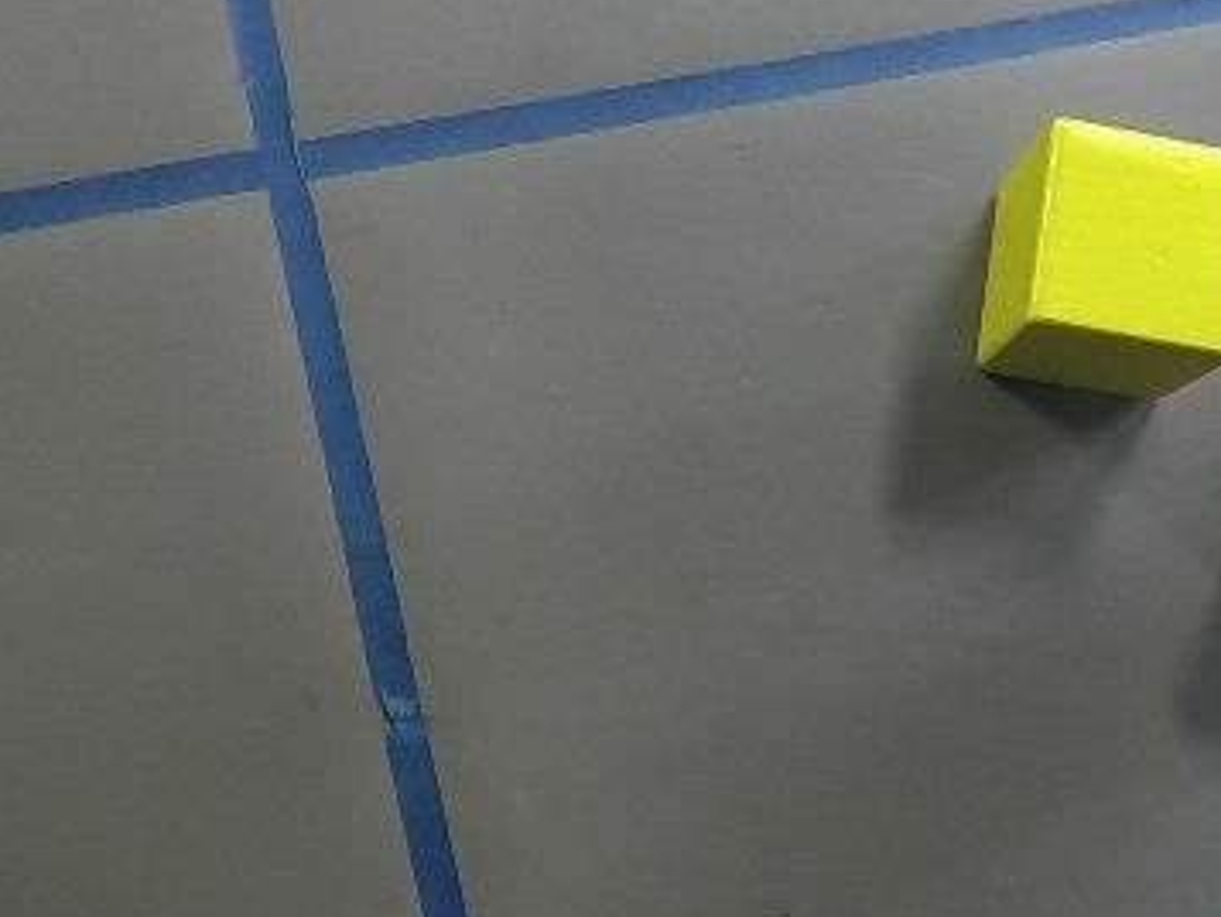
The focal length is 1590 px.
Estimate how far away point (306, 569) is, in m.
0.373
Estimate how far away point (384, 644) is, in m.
0.374
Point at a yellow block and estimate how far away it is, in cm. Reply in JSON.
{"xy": [1126, 227], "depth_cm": 36.0}
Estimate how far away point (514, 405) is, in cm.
38.4
